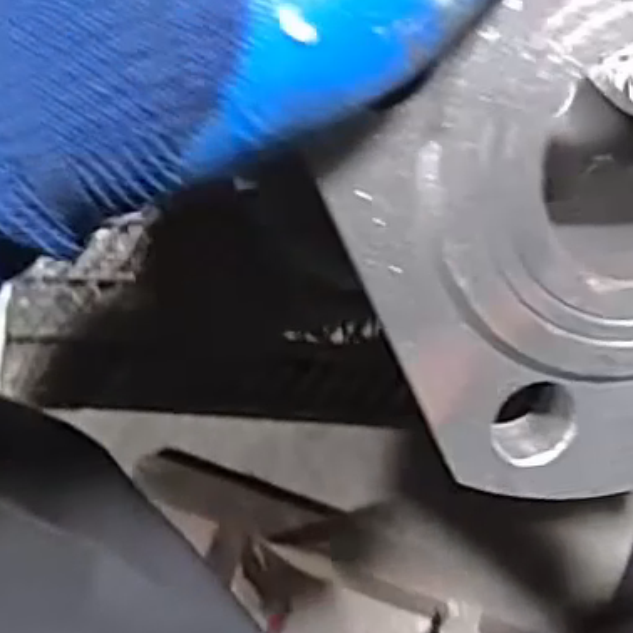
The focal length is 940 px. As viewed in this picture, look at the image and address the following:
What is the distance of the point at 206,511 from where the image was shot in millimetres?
656

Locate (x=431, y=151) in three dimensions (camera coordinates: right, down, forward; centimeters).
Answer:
(2.2, -3.1, 17.4)

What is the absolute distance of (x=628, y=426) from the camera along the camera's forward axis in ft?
0.695

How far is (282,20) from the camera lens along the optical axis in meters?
0.128

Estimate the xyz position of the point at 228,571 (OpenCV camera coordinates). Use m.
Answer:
(-0.051, 0.159, 0.654)

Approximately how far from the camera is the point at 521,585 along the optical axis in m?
0.699

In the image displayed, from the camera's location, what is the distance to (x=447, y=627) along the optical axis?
66.9 centimetres

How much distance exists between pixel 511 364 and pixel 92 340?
31.2 cm

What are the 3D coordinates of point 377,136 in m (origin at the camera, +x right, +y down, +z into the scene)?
(0.011, -0.034, 0.173)

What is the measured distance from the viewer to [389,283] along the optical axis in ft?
0.607

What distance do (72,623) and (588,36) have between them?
10.66 inches

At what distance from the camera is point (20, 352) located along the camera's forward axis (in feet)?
1.536

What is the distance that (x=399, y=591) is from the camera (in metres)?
0.681

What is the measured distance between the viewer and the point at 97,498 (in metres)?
0.404

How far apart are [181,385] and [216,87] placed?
1.175 feet
